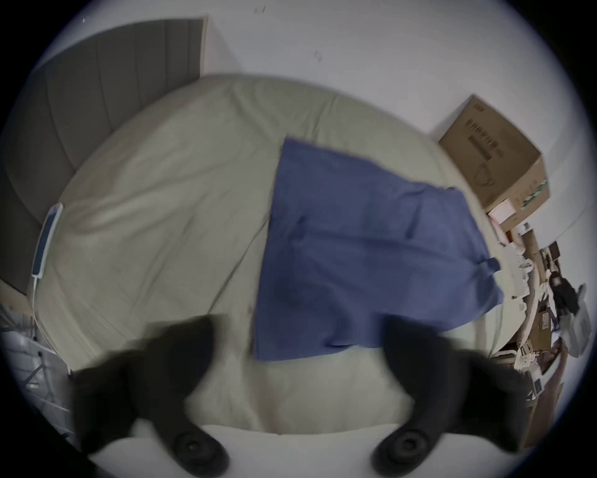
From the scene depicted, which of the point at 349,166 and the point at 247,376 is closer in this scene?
the point at 247,376

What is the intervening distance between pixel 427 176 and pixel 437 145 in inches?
24.77

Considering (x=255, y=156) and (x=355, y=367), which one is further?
(x=255, y=156)

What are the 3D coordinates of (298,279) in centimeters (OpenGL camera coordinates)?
(-0.1, -4.1, -18.1)

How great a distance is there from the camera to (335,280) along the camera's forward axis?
0.19m

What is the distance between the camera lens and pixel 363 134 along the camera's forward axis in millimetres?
402

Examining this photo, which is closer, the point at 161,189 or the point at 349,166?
the point at 161,189

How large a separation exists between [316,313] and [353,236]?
0.11m

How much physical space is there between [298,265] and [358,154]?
0.28m

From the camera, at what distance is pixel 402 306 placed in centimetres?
19.1

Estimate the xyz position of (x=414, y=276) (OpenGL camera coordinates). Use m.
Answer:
(0.166, -0.053, -0.217)

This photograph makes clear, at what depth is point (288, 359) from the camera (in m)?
0.14

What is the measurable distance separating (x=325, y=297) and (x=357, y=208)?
14.3 centimetres

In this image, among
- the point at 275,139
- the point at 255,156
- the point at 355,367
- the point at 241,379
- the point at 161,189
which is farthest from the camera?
the point at 275,139

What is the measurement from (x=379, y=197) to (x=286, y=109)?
322mm

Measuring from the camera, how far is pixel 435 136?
81.6 centimetres

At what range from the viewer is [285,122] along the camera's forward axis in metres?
0.33

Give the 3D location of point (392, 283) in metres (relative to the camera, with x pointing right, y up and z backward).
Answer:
(0.122, -0.056, -0.205)

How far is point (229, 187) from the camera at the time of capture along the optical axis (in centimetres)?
21.6

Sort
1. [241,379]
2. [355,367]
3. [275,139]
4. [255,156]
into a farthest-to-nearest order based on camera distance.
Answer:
[275,139] → [255,156] → [355,367] → [241,379]

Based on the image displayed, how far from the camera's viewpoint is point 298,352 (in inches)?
5.73

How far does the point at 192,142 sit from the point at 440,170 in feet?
2.49

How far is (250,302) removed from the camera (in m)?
0.16
